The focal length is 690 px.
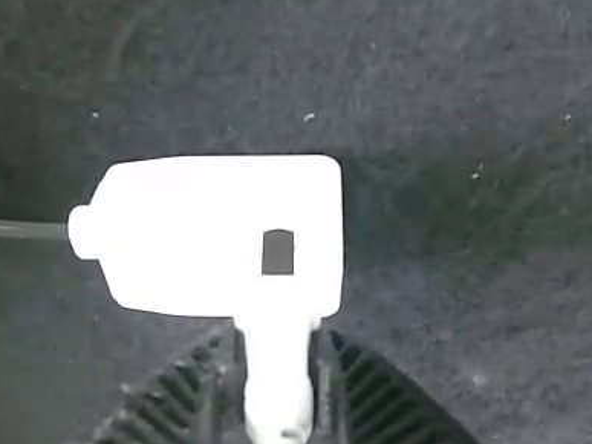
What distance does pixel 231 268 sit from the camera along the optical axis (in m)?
0.13

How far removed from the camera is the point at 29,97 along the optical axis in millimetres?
142

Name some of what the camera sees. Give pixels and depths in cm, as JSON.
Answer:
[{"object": "two-prong plug", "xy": [280, 434], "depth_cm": 11.9}, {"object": "white outlet socket", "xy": [219, 236], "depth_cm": 13.1}]

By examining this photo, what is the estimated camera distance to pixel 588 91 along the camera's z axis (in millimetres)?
128

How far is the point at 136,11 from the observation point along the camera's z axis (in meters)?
0.13

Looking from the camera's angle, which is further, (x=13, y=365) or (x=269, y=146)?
(x=13, y=365)

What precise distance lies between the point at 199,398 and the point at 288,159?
51mm

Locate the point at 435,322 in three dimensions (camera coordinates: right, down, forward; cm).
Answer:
(3.4, 2.4, 16.6)

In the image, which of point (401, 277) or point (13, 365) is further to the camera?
point (13, 365)

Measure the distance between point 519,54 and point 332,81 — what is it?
0.112 feet

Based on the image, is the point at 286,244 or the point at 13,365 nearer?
the point at 286,244

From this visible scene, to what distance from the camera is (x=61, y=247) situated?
165 mm

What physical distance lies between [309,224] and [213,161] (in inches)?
0.99

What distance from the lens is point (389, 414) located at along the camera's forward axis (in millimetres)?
106

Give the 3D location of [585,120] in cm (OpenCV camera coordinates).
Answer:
(5.5, -1.9, 13.1)

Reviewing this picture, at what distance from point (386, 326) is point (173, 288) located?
0.06 m

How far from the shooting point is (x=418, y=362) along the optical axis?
0.574ft

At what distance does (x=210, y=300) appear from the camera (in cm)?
14.0
